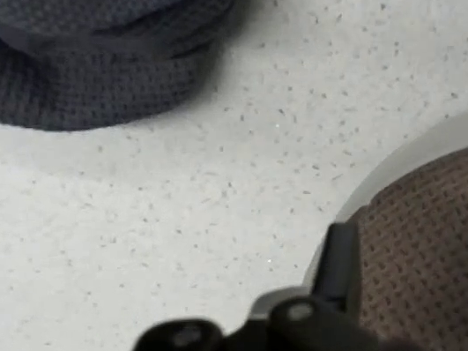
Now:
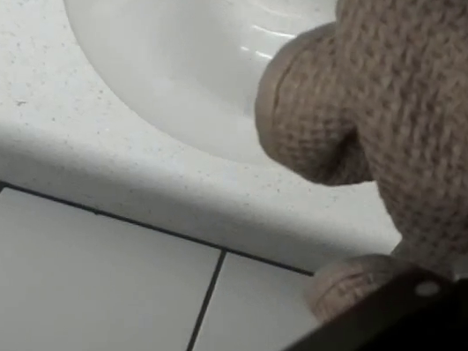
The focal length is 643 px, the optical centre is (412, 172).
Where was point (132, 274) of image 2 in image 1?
out of view
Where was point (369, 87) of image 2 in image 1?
moved
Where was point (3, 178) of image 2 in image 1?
out of view
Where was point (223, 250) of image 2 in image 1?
out of view
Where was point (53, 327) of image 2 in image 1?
out of view
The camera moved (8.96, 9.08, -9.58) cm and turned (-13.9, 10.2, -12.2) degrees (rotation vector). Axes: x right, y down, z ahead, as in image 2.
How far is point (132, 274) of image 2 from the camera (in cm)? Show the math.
Same point in image 1: out of view, so can't triangulate
Depth ~ 56.8 cm
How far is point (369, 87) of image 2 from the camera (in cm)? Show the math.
Same point in image 1: it moved, so can't triangulate
Depth ~ 13.7 cm
